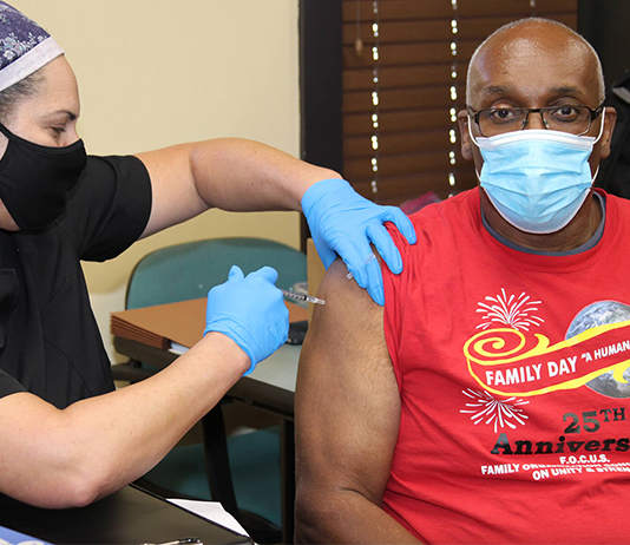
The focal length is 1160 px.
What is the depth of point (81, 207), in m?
1.41
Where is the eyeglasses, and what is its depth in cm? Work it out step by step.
Pixel: (548, 117)
Edges: (471, 117), (601, 112)
Span in pixels = √((601 − 471)² + (117 − 112)²) = 130 px
Actual span ≈ 14.6 cm
Depth = focal length × actual span / span in pixels = 1160 × 14.6 / 130 = 130.3 cm
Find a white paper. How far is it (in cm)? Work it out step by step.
Pixel: (210, 513)
Edges: (171, 498), (248, 534)
Span in pixels = √((248 − 171)² + (534 − 498)²) = 85 px
Actual span ≈ 8.4 cm
Depth = focal length × actual span / span in pixels = 1160 × 8.4 / 85 = 114.6 cm
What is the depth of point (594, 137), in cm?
132.3
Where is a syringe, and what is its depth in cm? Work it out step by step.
Pixel: (302, 297)
Edges: (281, 290), (325, 302)
Span in pixels = √((325 − 281)² + (302 − 290)²) = 46 px
Actual span ≈ 5.0 cm
Depth = focal length × actual span / span in pixels = 1160 × 5.0 / 46 = 126.1 cm
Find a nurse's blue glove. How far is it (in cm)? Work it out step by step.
Pixel: (354, 231)
Edges: (312, 185), (396, 274)
Span in pixels = √((396 − 312)² + (274 − 185)²) = 122 px
Actual span ≈ 14.2 cm
Depth = focal length × actual span / span in pixels = 1160 × 14.2 / 122 = 135.0 cm
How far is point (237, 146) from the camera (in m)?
1.49
